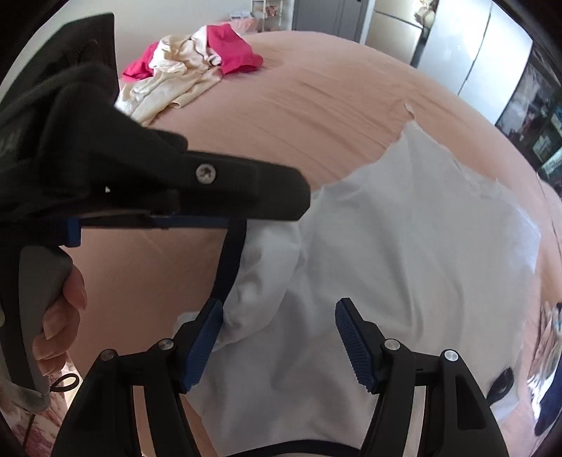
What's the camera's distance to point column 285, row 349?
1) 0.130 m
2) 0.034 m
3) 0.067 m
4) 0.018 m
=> 1
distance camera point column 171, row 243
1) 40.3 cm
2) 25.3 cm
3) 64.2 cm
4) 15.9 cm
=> 4
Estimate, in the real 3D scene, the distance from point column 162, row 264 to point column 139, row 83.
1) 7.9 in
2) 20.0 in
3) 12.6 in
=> 3
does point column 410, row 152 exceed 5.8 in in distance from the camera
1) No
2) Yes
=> 2
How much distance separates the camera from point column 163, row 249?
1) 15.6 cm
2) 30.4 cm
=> 1
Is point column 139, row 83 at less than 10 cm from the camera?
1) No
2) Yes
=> 1
